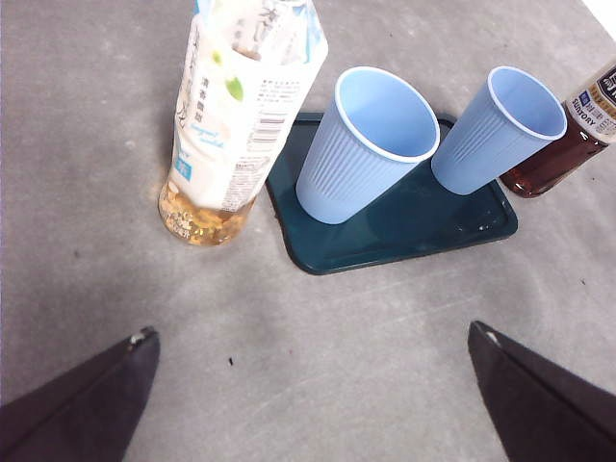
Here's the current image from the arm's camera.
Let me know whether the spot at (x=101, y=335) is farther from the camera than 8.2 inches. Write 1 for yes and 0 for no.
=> 1
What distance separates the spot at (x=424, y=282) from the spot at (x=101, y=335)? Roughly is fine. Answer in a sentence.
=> The spot at (x=424, y=282) and the spot at (x=101, y=335) sit about 11 inches from each other.
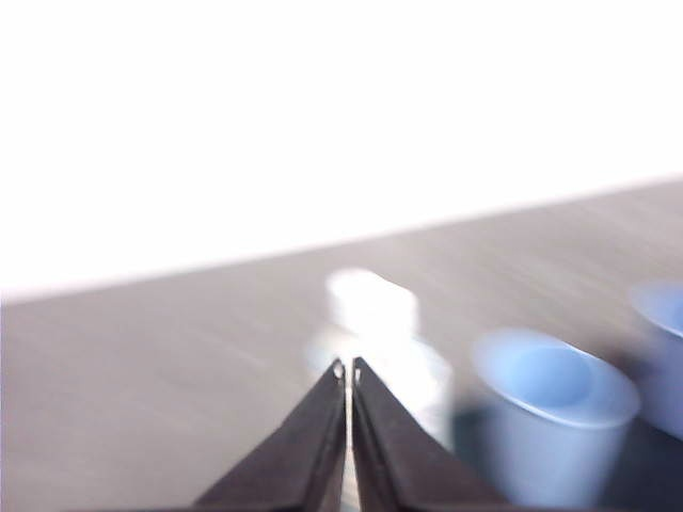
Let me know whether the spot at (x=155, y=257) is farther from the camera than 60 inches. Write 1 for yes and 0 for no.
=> 0
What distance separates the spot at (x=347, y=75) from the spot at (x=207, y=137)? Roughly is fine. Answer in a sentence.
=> The spot at (x=347, y=75) and the spot at (x=207, y=137) sit about 8 inches from each other.
